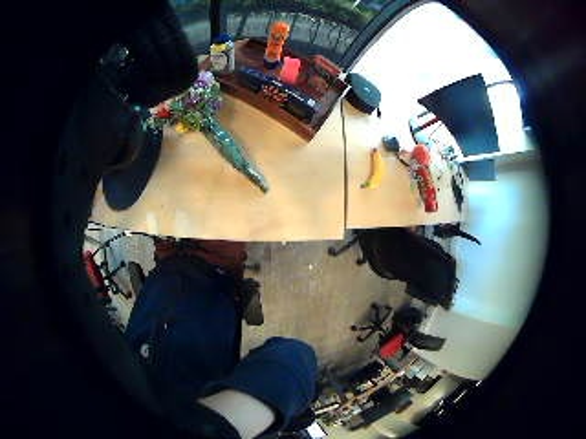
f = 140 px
the surface at (401,288) → the surface at (400,105) length: 99.7 inches.
the surface at (303,202) camera distance: 14.9 inches.
depth order the surface at (282,289) vs the surface at (372,176) - farther: The surface at (282,289).
sensor-to-surface at (400,105) distance: 26.4 inches.
the surface at (372,176) / the surface at (326,275) distance: 45.6 inches.
the surface at (235,103) camera depth: 13.4 inches.
the surface at (326,275) camera distance: 50.1 inches.
